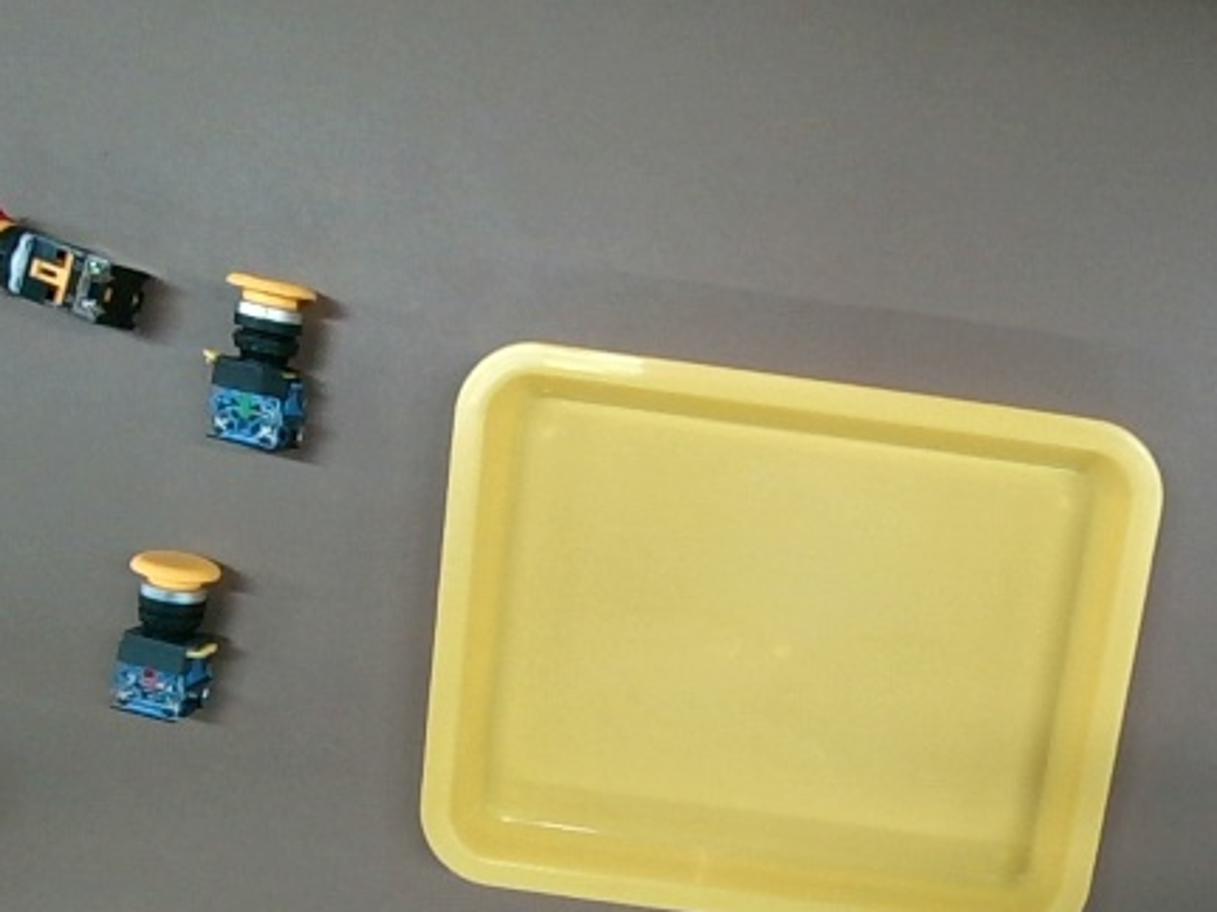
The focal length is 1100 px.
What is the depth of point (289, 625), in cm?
55.1
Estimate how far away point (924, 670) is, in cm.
55.1
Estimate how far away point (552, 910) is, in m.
0.574
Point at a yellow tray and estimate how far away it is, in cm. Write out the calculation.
Pixel: (786, 639)
Edges: (439, 604), (1125, 695)
Size in pixels = sqrt((1125 - 439)^2 + (695 - 604)^2) = 692 px
Physical size: about 33.3 cm
Distance from the camera = focal length * physical size / size in pixels = 1100 * 33.3 / 692 = 52.9 cm
